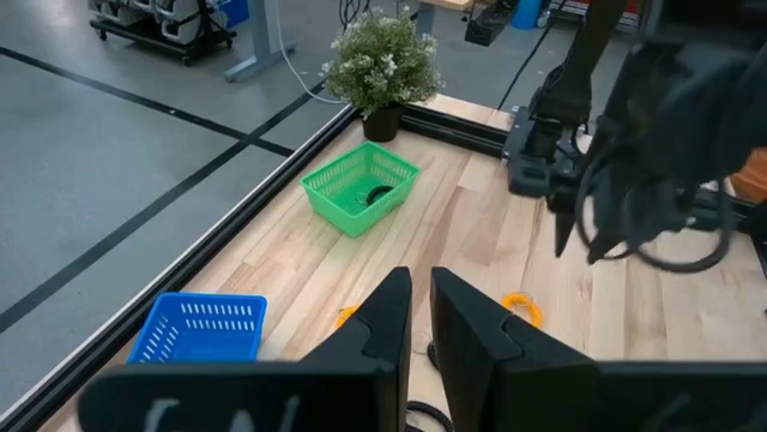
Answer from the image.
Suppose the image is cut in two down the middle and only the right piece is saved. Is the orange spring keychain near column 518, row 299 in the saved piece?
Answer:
Yes
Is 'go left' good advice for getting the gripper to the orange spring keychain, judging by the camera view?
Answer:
No
